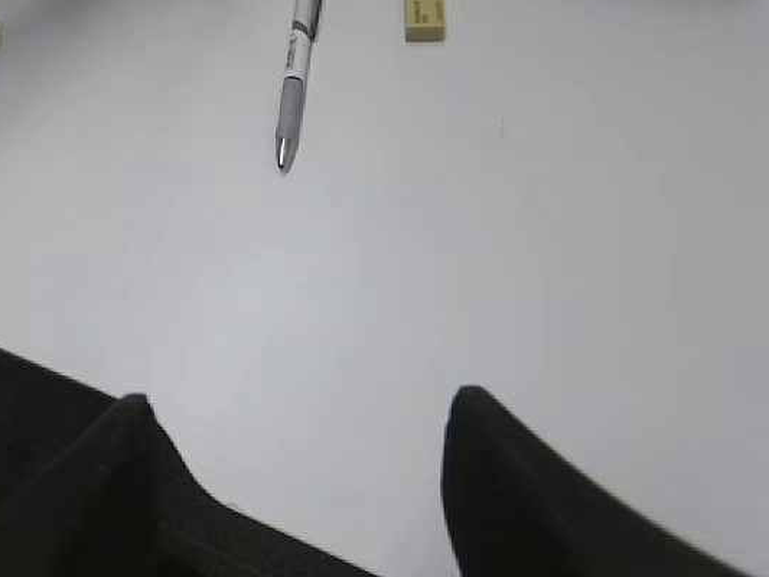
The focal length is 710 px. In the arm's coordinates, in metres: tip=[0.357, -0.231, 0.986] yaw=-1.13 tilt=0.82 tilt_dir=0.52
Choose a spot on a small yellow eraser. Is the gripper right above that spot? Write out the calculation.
Small yellow eraser: at (424, 2)
Where the gripper would land: (336, 531)
Error right in the image ≈ 0.058 m
Error up in the image ≈ 0.285 m
Image right, in the arm's axes = (cos(yaw), sin(yaw)) = (cos(-1.13), sin(-1.13)) = (0.427, -0.904)
Image up, in the arm's axes = (-sin(yaw), cos(yaw)) = (0.904, 0.427)
Move = error right × image right + error up × image up = 0.058 × (0.427, -0.904) + 0.285 × (0.904, 0.427) = (0.282, 0.069) m
Target = tip + move = (0.357, -0.231) + (0.282, 0.069) = (0.639, -0.162) m
Length of the move = √(0.282² + 0.069²) = 0.290 m
Lined up (within 0.02 m)? 0.290 ≥ 0.02, so no
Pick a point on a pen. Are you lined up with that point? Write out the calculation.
Pen: at (309, 2)
Where the gripper would land: (336, 531)
Error right in the image ≈ -0.008 m
Error up in the image ≈ 0.291 m
Image right, in the arm's axes = (cos(yaw), sin(yaw)) = (cos(-1.13), sin(-1.13)) = (0.427, -0.904)
Image up, in the arm's axes = (-sin(yaw), cos(yaw)) = (0.904, 0.427)
Move = error right × image right + error up × image up = -0.008 × (0.427, -0.904) + 0.291 × (0.904, 0.427) = (0.260, 0.131) m
Target = tip + move = (0.357, -0.231) + (0.260, 0.131) = (0.617, -0.100) m
Length of the move = √(0.260² + 0.131²) = 0.291 m
Lined up (within 0.02 m)? 0.291 ≥ 0.02, so no
